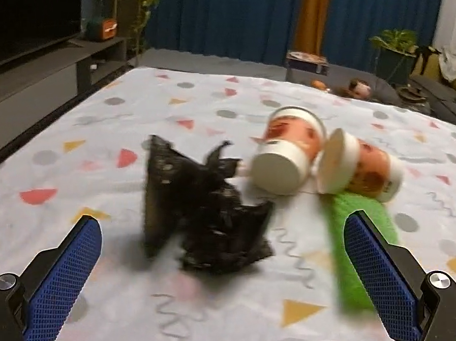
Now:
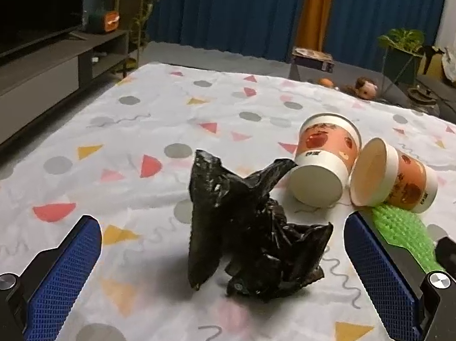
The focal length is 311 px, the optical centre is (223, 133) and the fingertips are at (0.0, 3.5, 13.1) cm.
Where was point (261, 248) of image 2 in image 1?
[210, 224]
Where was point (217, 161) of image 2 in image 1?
[168, 144]
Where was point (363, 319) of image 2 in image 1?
[313, 298]
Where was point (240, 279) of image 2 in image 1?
[191, 253]
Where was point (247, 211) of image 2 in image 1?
[199, 192]
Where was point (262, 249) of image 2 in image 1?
[211, 225]
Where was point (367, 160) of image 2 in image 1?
[333, 150]
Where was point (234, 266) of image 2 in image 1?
[187, 241]
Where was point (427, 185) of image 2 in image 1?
[390, 174]
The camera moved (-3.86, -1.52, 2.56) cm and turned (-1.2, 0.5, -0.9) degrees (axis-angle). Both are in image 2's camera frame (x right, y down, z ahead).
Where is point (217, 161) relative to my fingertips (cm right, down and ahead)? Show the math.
In image 1: (168, 144)
Lens distortion: small
Without the rotation = (168, 144) rotated by (1.2, -0.5, 0.9) degrees = (165, 137)
Disparity in x = 165 − 217 = -52 px
Pixels from centre = 165 − 223 = -58 px
Depth = (focal length × move right − pixels from centre × move ahead) ÷ disparity = (311 × (-3.86) − (-58) × 2.56) ÷ (-52) = (-1200.46 − (-148.48)) ÷ (-52) = -1051.98 ÷ (-52) = 20.2 cm
Right of the camera = (x − centre x) × depth ÷ focal length = (217 − 223) × 20.2 ÷ 311 = -0.4 cm
Down from the camera = (y − centre y) × depth ÷ focal length = (161 − 133) × 20.2 ÷ 311 = 1.8 cm
Offset = (right, down, depth) − fingertips = (-0.4, 1.8, 20.2) − (0.0, 3.5, 13.1) = (-0.4, -1.7, 7.1) cm
If I closed now, would that point be between the fingertips? no
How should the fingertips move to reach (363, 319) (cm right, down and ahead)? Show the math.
In image 1: (313, 298)
Lens distortion: too large to triangulate
Depth by eye ≈ 18.3 cm
Right of the camera ≈ 10.4 cm
Down from the camera ≈ 13.8 cm
Offset = (right, down, depth) − fingertips = (10.4, 13.8, 18.3) − (0.0, 3.5, 13.1) = (10.4, 10.3, 5.2) cm
If I closed now, would that point be between the fingertips? no
